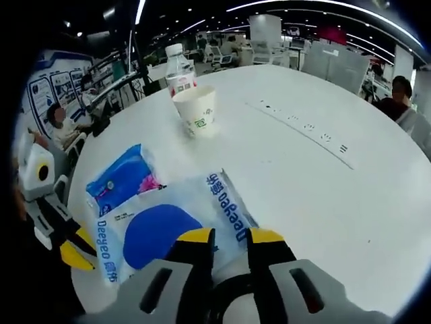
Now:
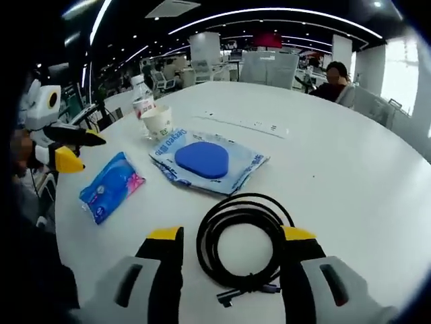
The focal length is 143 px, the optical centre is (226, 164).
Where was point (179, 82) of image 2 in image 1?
[236, 59]
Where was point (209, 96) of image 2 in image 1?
[268, 81]
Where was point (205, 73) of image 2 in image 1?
[264, 55]
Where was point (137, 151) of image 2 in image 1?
[166, 138]
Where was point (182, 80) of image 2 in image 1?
[239, 58]
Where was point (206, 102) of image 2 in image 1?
[263, 88]
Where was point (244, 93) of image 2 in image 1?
[308, 87]
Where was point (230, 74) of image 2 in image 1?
[290, 61]
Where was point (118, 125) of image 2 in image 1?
[158, 98]
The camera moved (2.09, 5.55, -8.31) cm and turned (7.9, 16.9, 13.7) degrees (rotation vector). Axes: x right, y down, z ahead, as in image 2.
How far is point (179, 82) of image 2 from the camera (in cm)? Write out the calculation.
In image 1: (236, 59)
Lens distortion: too large to triangulate
Depth by eye ≈ 345.5 cm
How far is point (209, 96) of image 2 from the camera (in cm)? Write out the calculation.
In image 1: (268, 81)
Lens distortion: too large to triangulate
Depth by eye ≈ 64.0 cm
